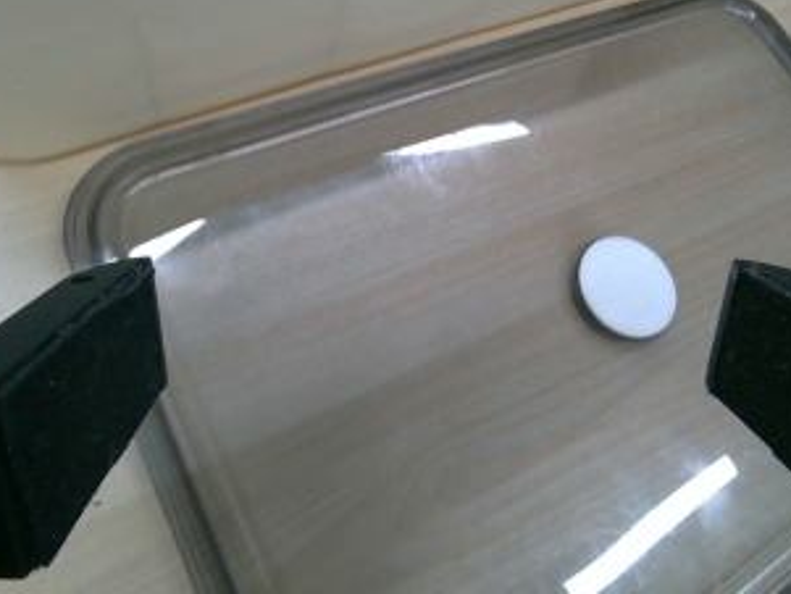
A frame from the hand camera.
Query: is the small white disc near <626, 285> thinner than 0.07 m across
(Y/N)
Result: Y
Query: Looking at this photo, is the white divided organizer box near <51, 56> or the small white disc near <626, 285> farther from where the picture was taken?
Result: The small white disc
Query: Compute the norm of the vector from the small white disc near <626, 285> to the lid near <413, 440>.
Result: 0.088 m
